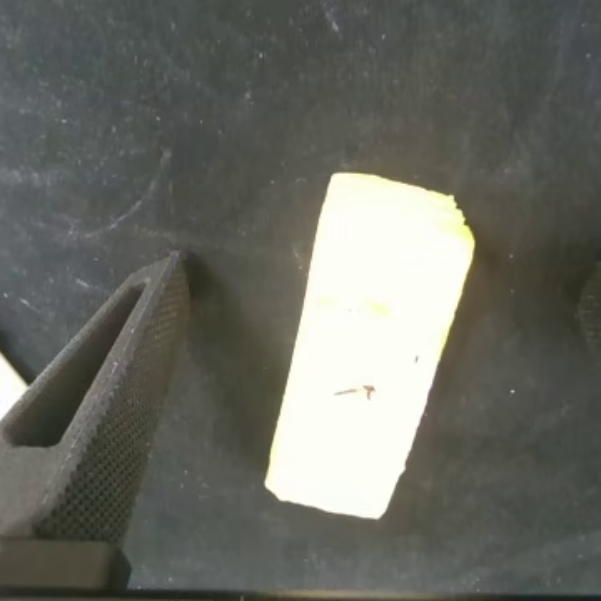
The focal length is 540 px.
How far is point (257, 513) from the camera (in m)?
0.16
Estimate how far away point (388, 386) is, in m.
0.10
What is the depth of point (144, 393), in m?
0.10
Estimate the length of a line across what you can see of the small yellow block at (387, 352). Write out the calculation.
True span: about 2.5 cm
Edge pixels: (299, 331), (435, 364)
Apparent span = sqrt((435 - 299)^2 + (364 - 331)^2) = 140 px
